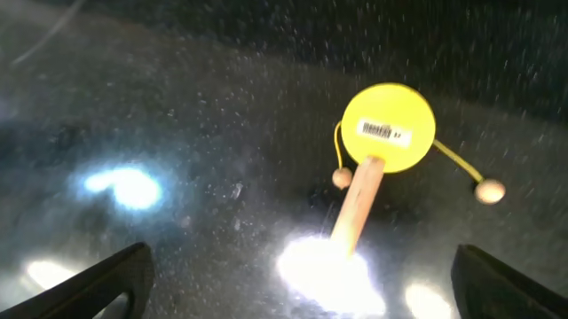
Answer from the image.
Which half, top or bottom, does the yellow rattle drum at x=389, y=128 occupy after the frame is given a three-quarter turn anticlockwise?
Bottom.
Once the picture is rotated 180 degrees, which would have the larger top-origin y pixel value, the yellow rattle drum at x=389, y=128 or the wooden handle at x=359, y=204?
The yellow rattle drum.
